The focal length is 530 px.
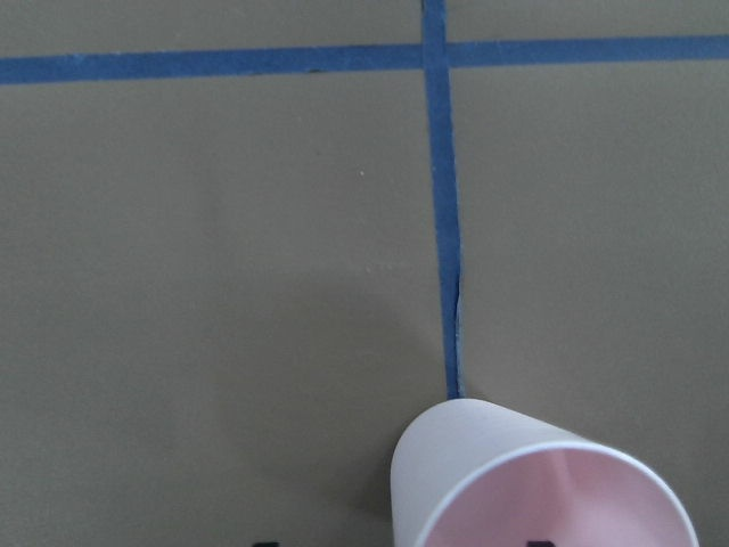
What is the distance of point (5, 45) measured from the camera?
19.5cm

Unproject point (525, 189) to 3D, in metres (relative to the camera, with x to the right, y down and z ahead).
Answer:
(0.066, -0.036, 0.217)

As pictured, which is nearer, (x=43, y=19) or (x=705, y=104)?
(x=43, y=19)

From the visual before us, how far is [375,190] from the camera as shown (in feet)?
0.690

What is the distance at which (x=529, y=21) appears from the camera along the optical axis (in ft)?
0.707

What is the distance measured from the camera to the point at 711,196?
0.226 meters

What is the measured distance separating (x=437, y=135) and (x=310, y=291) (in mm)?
81

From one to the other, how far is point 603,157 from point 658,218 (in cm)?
3.5

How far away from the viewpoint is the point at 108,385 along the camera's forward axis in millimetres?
202

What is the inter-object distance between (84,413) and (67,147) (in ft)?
0.329

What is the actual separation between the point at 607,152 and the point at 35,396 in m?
0.246

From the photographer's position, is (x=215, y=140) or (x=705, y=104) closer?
(x=215, y=140)

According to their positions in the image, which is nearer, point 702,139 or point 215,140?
point 215,140

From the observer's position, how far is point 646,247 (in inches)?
8.79

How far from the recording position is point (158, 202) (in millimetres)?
202

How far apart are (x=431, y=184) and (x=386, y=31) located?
0.063 metres

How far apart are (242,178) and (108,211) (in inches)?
2.02

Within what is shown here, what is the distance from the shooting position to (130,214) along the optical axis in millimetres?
201

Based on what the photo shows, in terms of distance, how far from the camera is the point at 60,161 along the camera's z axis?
0.649 feet

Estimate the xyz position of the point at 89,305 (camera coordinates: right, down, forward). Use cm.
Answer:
(-10.4, 1.1, 20.0)

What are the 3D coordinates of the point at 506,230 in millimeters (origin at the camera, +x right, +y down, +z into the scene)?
(58, -19, 217)
